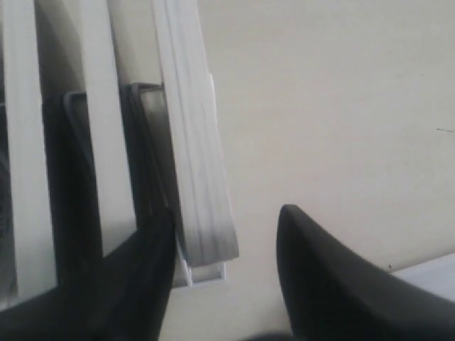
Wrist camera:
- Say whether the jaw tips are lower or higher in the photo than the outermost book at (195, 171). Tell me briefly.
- The jaw tips are lower in the photo.
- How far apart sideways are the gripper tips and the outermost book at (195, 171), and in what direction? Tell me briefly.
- 11 mm left, approximately.
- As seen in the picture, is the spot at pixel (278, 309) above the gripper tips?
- No.
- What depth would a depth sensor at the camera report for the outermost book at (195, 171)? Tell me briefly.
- It's about 111 mm away.
